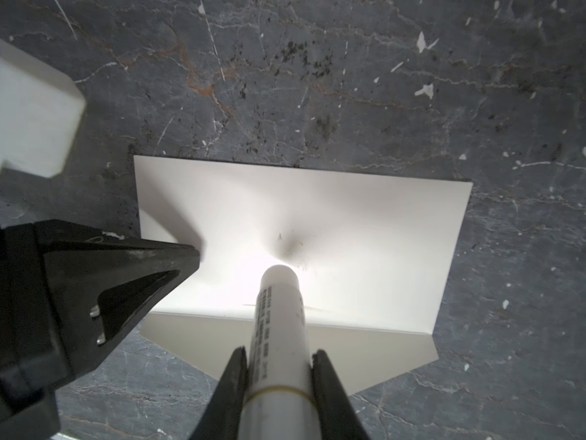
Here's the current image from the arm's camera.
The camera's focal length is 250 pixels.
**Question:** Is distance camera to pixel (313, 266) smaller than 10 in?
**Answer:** yes

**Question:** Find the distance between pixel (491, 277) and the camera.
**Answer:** That's 184 mm.

